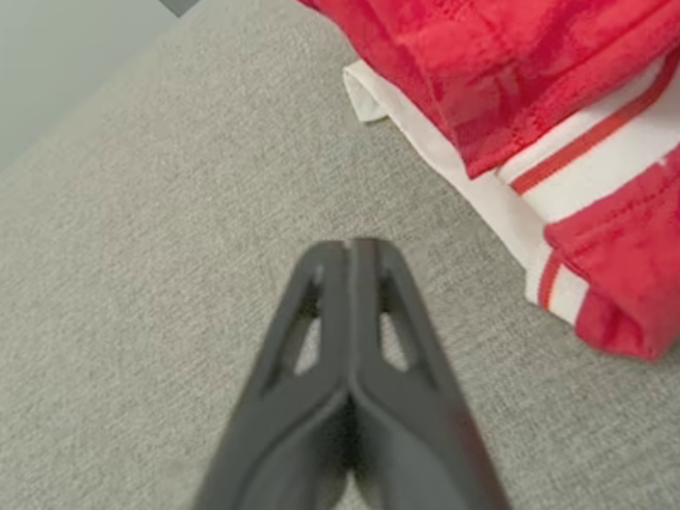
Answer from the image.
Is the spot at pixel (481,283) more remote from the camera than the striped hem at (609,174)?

Yes.

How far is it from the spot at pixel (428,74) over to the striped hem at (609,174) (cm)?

3.7cm.

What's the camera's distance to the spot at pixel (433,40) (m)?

0.154m.

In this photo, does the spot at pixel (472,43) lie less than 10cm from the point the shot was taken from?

No.

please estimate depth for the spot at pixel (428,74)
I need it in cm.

15.2cm.

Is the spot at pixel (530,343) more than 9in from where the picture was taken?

No.

